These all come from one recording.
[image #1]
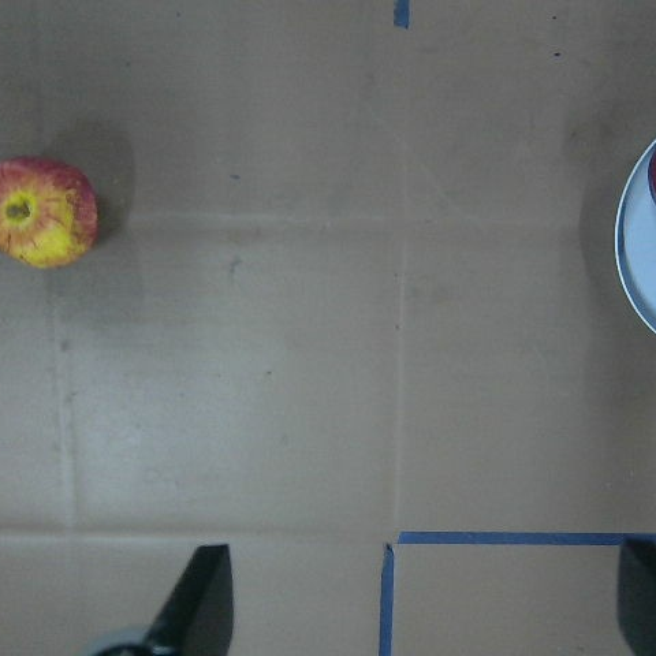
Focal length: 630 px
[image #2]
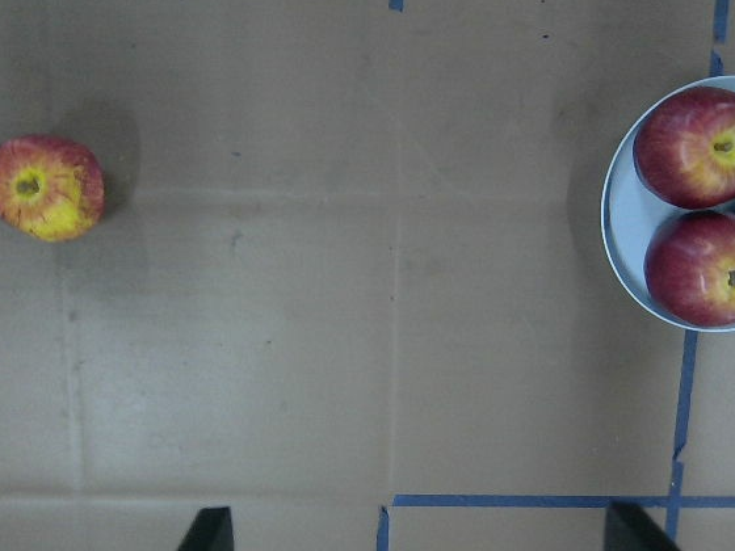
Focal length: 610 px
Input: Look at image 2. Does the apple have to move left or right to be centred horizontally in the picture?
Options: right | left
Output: right
